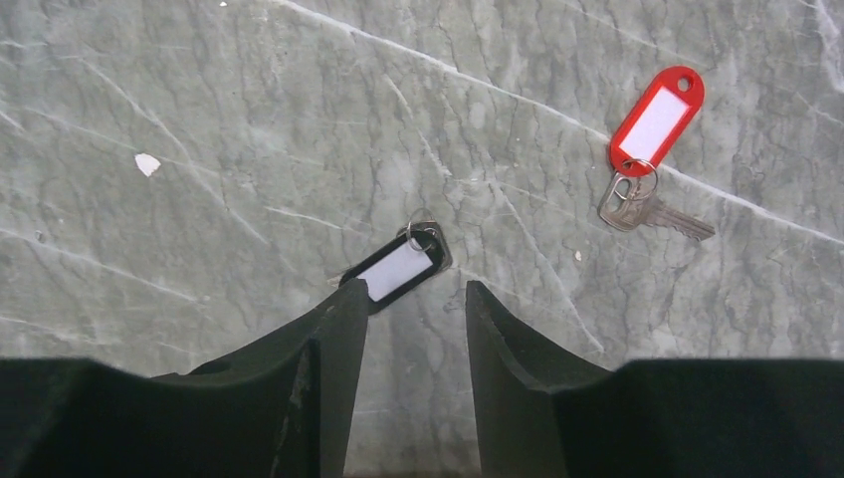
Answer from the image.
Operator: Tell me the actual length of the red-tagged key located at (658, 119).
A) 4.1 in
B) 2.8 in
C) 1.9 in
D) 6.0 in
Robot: C
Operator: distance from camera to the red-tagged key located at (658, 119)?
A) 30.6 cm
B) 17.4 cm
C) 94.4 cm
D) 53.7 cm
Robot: B
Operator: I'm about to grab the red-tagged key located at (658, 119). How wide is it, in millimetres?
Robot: 22 mm
